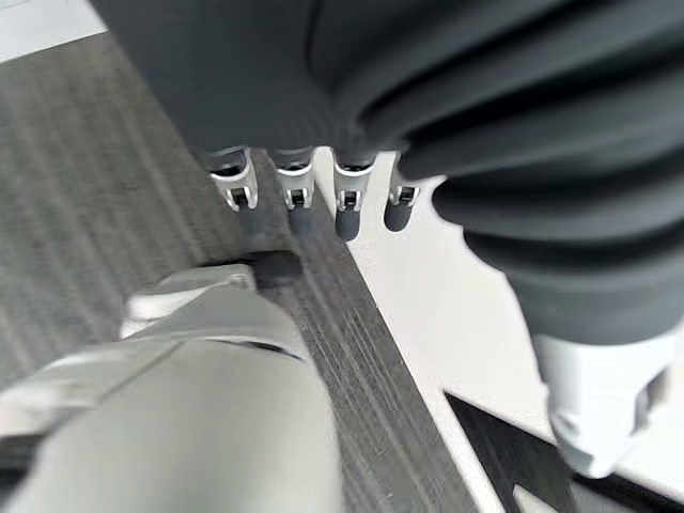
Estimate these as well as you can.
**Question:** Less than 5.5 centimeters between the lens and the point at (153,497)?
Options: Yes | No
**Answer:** No

